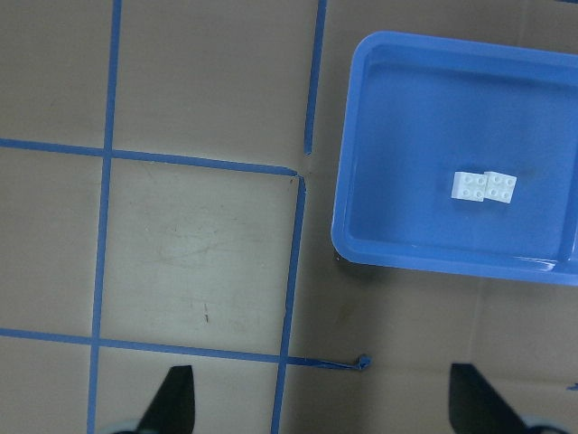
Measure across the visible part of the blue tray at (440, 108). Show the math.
Real size ~ 26.5 cm
Opposite edges: (453, 272), (477, 42)
Size in the image = sqrt((477 - 453)**2 + (272 - 42)**2) = 231 px
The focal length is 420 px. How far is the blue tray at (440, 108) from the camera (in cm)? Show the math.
Depth = focal length * real size / size in the image = 420 * 26.5 / 231 = 48.2 cm
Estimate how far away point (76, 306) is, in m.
0.527
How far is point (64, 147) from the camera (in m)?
0.507
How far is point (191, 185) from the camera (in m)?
0.513
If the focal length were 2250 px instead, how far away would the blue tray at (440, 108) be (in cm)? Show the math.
Depth = focal length * real size / size in the image = 2250 * 26.5 / 231 = 258.1 cm
